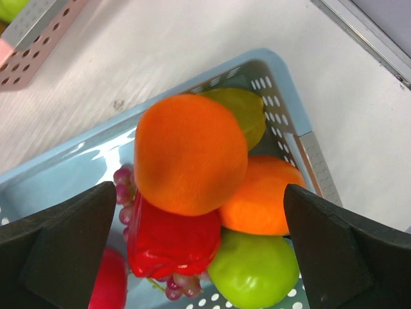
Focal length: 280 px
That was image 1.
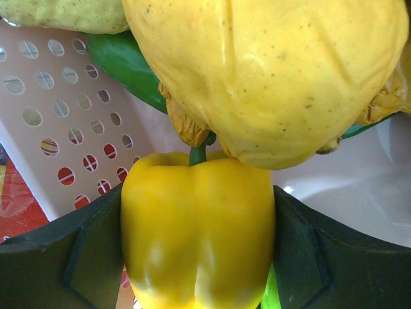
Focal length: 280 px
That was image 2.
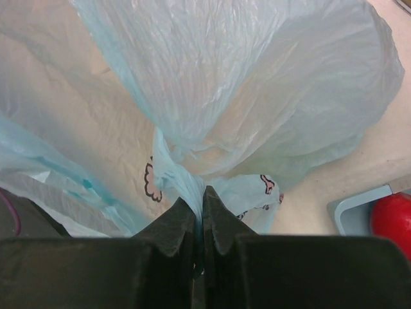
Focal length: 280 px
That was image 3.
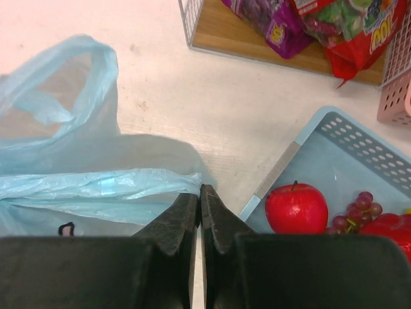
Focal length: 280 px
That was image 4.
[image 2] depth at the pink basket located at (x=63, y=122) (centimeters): 13
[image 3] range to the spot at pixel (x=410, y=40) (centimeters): 37
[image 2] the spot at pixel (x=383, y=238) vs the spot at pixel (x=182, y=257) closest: spot at pixel (x=182, y=257)
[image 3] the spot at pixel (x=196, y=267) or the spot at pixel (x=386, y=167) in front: spot at pixel (x=196, y=267)
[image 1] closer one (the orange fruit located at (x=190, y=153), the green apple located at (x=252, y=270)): orange fruit
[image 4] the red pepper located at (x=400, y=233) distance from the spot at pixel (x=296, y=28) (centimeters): 28
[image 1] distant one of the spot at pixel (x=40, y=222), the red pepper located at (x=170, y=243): red pepper located at (x=170, y=243)
